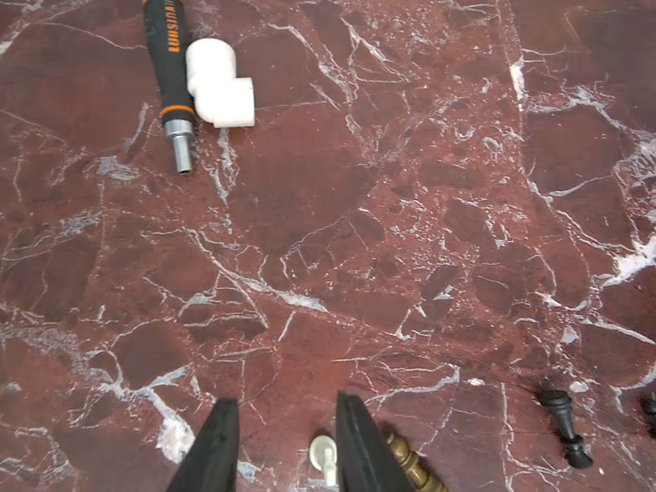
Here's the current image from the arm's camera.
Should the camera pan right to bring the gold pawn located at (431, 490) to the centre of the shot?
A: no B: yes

B: yes

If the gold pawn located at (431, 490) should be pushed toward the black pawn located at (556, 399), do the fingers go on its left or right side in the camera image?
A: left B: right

A: left

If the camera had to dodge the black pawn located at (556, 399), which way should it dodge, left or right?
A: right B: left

B: left

